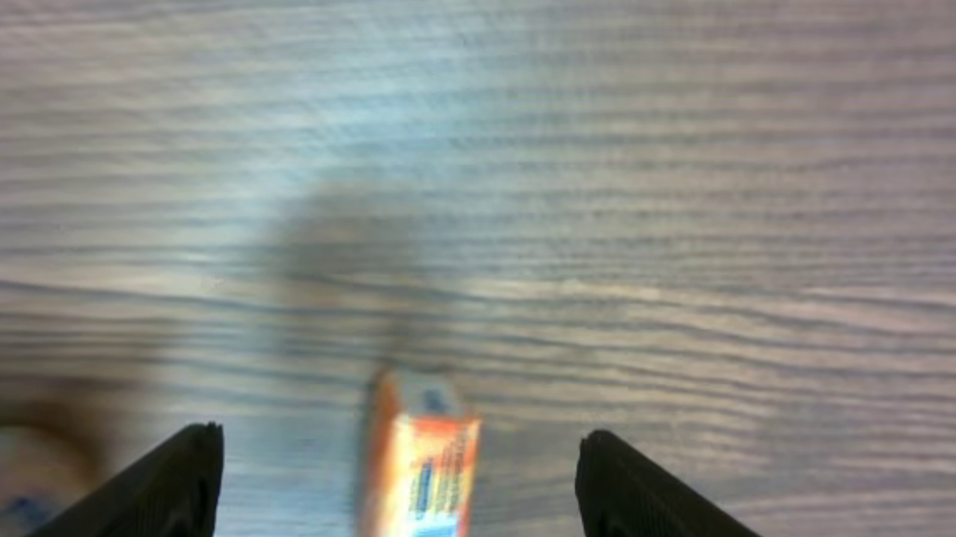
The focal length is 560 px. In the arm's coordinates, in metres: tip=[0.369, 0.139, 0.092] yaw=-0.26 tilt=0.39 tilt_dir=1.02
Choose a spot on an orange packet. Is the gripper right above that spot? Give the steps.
Orange packet: pixel (426, 426)
Spot straight below the gripper: (371, 333)
Gap right in the image ~ 0.012 m
Gap up in the image ~ -0.013 m
Image right, in the arm's axes = (cos(yaw), sin(yaw)) = (cos(-0.26), sin(-0.26)) = (0.966, -0.257)
Image up, in the arm's axes = (-sin(yaw), cos(yaw)) = (0.257, 0.966)
Move = gap right * image right + gap up * image up = 0.012 * (0.966, -0.257) + (-0.013) * (0.257, 0.966) = (0.008, -0.016) m
New position = tip + move = (0.369, 0.139) + (0.008, -0.016) = (0.377, 0.123) m
Length of the move = sqrt(0.008**2 + (-0.016)**2) = 0.018 m
Lined up (within 0.02 m)? 0.018 < 0.02, so yes
